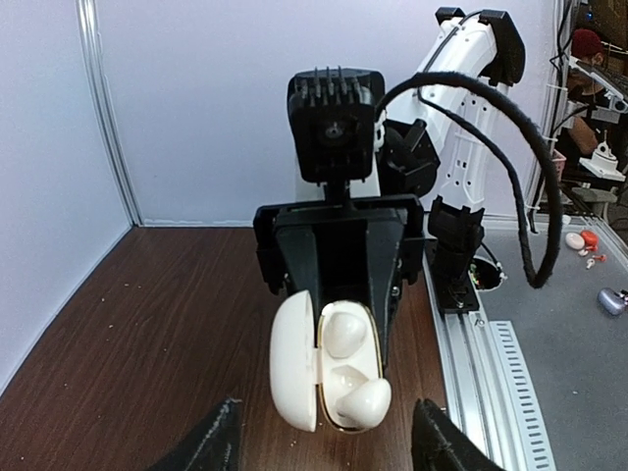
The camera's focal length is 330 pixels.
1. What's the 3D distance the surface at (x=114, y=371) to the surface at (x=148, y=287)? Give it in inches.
7.7 inches
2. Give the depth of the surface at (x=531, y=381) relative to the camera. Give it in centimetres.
36.7 centimetres
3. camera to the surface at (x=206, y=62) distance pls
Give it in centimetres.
58.8 centimetres
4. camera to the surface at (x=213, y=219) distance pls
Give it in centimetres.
80.7 centimetres
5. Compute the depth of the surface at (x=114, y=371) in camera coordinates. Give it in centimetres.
41.2 centimetres
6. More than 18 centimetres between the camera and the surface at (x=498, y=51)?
yes
